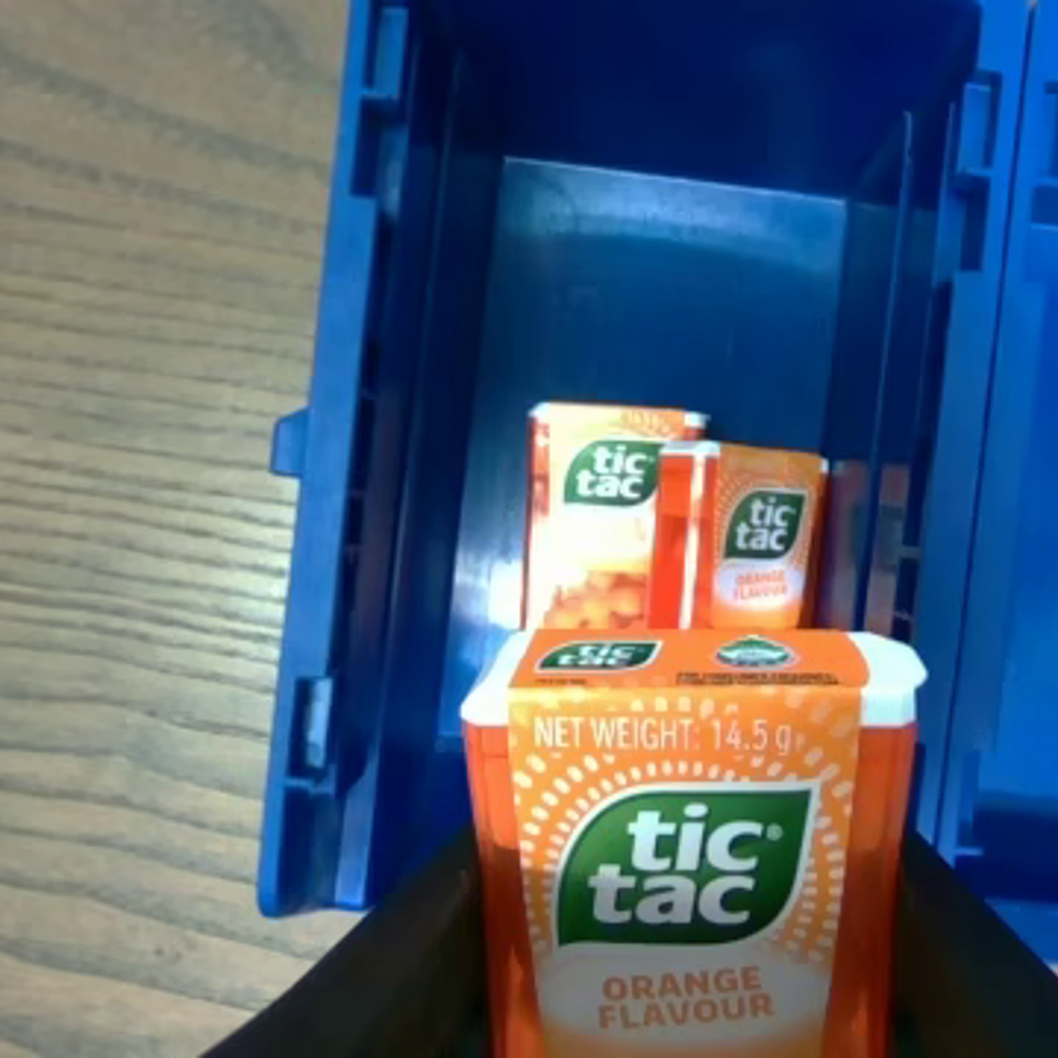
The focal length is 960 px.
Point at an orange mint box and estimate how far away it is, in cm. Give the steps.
Position in the image: (686, 753)
Edge pixels: (480, 843), (897, 843)
Apparent span = 897 - 480 = 417 px
Real span ≈ 3.4 cm
Distance = focal length · real span / apparent span = 960 · 3.4 / 417 = 7.8 cm
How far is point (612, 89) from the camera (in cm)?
17.9
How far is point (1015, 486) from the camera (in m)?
0.14
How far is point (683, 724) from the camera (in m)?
0.07
